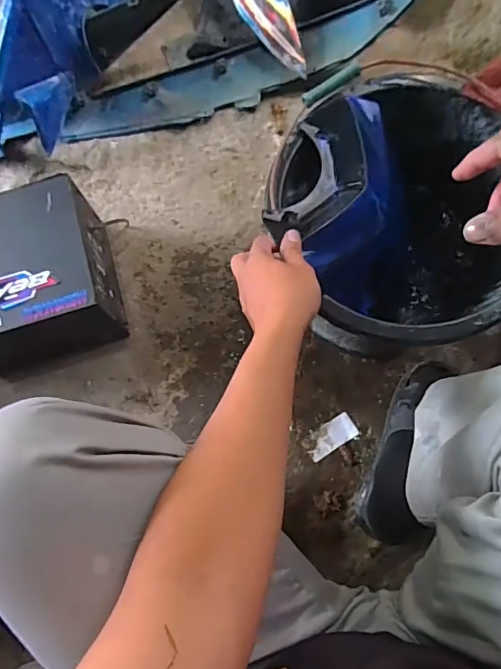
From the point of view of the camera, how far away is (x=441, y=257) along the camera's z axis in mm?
718

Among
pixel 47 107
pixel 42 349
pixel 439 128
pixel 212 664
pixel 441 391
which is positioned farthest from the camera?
pixel 47 107

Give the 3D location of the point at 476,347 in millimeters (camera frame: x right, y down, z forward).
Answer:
(366, 27, 779)

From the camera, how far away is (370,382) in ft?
2.568

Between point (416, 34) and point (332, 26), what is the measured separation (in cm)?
17.4

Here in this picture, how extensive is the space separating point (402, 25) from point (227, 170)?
425 mm

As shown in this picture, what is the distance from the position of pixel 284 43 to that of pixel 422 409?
67.8cm

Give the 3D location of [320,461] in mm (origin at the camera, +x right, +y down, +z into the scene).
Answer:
(112, 207, 733)

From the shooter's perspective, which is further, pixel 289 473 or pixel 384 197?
pixel 289 473

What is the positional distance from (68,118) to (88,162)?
0.093 meters

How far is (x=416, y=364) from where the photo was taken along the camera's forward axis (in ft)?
2.484

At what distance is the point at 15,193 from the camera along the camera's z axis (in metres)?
0.741

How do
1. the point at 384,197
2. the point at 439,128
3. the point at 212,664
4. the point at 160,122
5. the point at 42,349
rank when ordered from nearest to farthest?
the point at 212,664, the point at 384,197, the point at 439,128, the point at 42,349, the point at 160,122

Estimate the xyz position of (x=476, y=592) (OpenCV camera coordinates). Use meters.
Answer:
(0.174, 0.199, 0.339)

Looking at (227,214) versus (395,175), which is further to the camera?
(227,214)

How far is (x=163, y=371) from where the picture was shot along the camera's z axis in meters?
0.801

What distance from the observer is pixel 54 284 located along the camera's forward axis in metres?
0.693

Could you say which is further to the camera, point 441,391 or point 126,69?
point 126,69

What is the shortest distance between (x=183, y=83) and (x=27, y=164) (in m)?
0.329

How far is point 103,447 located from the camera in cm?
31.3

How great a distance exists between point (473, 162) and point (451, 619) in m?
0.355

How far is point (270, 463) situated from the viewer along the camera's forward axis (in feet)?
1.118

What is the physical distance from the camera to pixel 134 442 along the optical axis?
341 millimetres
